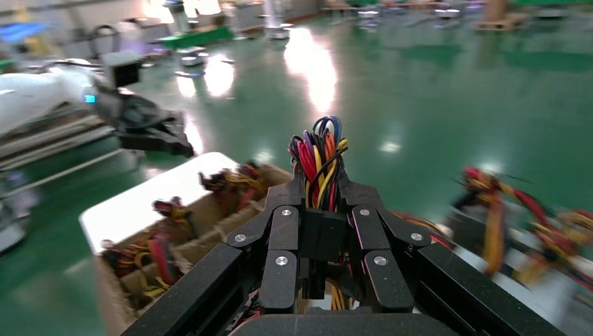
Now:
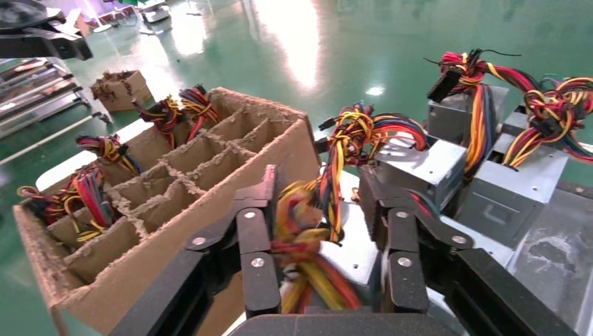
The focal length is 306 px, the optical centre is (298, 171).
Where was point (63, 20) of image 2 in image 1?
[171, 121]
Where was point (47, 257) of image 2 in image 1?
[127, 309]
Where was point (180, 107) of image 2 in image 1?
[236, 180]
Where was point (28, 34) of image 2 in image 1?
[150, 135]
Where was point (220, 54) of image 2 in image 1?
[246, 100]
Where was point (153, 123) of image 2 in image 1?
[212, 191]
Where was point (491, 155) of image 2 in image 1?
[505, 269]
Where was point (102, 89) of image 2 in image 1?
hidden
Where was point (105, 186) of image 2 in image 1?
[169, 246]
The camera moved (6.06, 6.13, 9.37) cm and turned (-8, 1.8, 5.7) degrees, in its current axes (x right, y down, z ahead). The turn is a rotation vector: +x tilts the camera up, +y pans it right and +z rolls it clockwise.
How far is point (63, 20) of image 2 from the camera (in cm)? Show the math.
Same point in image 1: (171, 121)
Lens distortion: small
Corrected for the turn = (171, 121) rotated by (8, -1.8, -5.7) degrees = (149, 89)
Disparity in x = 149 − 63 = 86 px
Pixels from centre = 149 − 298 = -149 px
Depth = (focal length × move right − pixels from centre × move ahead) / disparity = (306 × 6.06 − (-149) × 9.37) / 86 = (1854.36 − (-1396.13)) / 86 = 3250.49 / 86 = 37.8 cm
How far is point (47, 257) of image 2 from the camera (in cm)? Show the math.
Same point in image 1: (127, 309)
Lens distortion: small
Corrected for the turn = (127, 309) rotated by (8, -1.8, -5.7) degrees = (136, 278)
Disparity in x = 136 − 47 = 89 px
Pixels from centre = 136 − 298 = -162 px
Depth = (focal length × move right − pixels from centre × move ahead) / disparity = (306 × 6.06 − (-162) × 9.37) / 89 = (1854.36 − (-1517.94)) / 89 = 3372.3 / 89 = 37.9 cm
